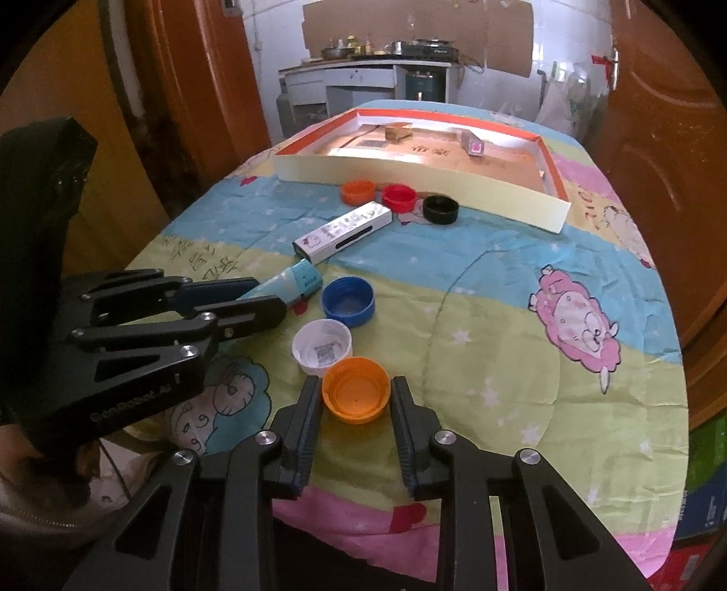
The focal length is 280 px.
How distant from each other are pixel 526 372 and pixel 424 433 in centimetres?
8.6

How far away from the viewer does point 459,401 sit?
126mm

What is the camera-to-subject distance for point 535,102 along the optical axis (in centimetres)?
123.7

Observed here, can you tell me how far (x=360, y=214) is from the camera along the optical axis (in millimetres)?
212

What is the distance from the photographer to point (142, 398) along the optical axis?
69mm

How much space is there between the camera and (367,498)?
0.337 ft

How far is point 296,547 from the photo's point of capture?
0.295 ft

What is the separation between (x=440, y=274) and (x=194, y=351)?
14.8 centimetres

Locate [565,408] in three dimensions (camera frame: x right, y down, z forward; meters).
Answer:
(0.110, 0.052, 0.114)

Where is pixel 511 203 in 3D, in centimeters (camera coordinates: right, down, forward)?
(12.9, -9.1, 20.0)

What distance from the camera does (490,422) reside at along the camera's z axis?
0.384 feet

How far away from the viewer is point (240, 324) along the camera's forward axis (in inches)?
4.91

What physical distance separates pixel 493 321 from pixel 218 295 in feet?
0.53

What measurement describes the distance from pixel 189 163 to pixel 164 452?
33.6cm

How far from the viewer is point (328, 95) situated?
1525 millimetres

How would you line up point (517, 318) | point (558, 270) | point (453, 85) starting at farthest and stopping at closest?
1. point (453, 85)
2. point (558, 270)
3. point (517, 318)

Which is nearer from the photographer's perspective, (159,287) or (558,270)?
(159,287)

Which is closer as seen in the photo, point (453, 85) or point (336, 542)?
point (336, 542)

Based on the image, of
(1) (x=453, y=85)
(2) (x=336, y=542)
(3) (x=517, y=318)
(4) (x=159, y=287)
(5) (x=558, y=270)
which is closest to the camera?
(2) (x=336, y=542)

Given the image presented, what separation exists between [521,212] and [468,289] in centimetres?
10.6

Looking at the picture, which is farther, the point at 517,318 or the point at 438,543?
the point at 517,318

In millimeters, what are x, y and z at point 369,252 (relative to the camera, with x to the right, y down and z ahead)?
(7, -41, 196)

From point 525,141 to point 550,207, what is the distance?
8.76 inches
